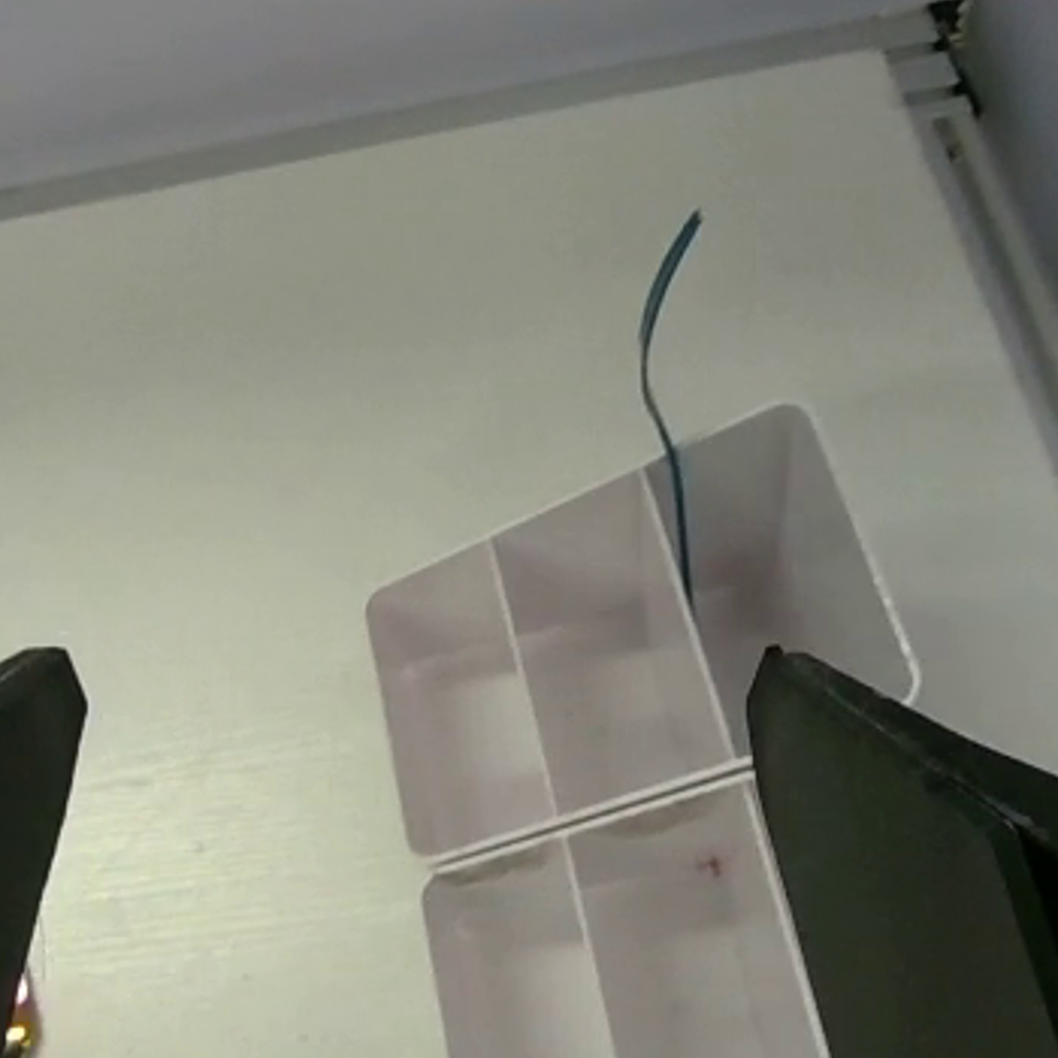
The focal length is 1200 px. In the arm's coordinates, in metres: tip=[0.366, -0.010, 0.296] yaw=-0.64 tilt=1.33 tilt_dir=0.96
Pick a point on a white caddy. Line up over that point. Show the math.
White caddy: pixel (736, 996)
Spot straight below the gripper: (544, 953)
Gap right in the picture ≈ 0.063 m
Gap up in the picture ≈ -0.014 m
Picture right, in the arm's axes = (cos(yaw), sin(yaw)) = (cos(-0.64), sin(-0.64)) = (0.802, -0.597)
Picture up, in the arm's axes = (-sin(yaw), cos(yaw)) = (0.597, 0.802)
Move = gap right × picture right + gap up × picture up = 0.063 × (0.802, -0.597) + (-0.014) × (0.597, 0.802) = (0.042, -0.049) m
Goal = tip + move = (0.366, -0.010) + (0.042, -0.049) = (0.408, -0.059) m
Distance to move = √(0.042² + (-0.049)²) = 0.065 m
Lined up before moving (within 0.02 m)? 0.065 ≥ 0.02, so no
